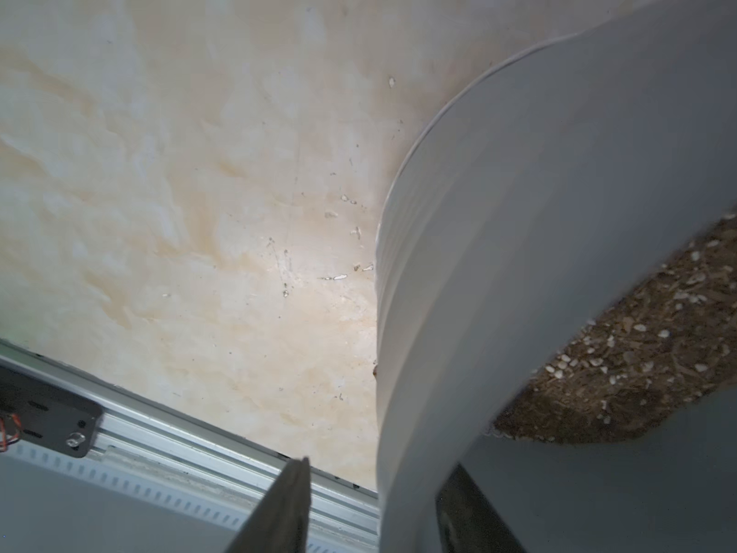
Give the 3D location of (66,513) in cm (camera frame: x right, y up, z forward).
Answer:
(-35.5, -25.9, 34.2)

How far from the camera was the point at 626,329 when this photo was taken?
0.440 ft

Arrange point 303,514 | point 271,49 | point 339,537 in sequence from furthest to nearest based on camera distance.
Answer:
point 339,537 > point 271,49 > point 303,514

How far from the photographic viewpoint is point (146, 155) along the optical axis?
187 mm

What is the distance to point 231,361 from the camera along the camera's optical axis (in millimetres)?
254

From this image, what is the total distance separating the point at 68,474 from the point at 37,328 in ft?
0.601

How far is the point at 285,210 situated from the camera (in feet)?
0.661

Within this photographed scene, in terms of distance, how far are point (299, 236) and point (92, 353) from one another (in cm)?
20.9

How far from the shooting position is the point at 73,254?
213mm

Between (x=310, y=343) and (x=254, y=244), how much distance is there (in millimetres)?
85

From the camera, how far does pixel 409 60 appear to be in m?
0.168

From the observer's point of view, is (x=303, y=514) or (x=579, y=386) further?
(x=579, y=386)

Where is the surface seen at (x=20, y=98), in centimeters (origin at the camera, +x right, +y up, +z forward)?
(-19.7, 9.4, 17.4)

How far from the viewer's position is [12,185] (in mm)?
194

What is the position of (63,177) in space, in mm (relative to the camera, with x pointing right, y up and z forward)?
(-192, 58, 192)

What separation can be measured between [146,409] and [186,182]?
215 mm

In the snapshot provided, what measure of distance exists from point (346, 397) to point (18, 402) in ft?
0.946

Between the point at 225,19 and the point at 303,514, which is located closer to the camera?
the point at 303,514

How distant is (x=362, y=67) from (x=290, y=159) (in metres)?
0.061

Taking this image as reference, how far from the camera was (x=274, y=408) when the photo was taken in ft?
0.909

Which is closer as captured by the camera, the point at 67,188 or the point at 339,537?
the point at 67,188

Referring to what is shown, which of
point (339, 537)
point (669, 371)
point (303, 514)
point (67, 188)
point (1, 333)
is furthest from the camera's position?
point (339, 537)

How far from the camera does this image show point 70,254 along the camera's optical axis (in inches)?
8.40
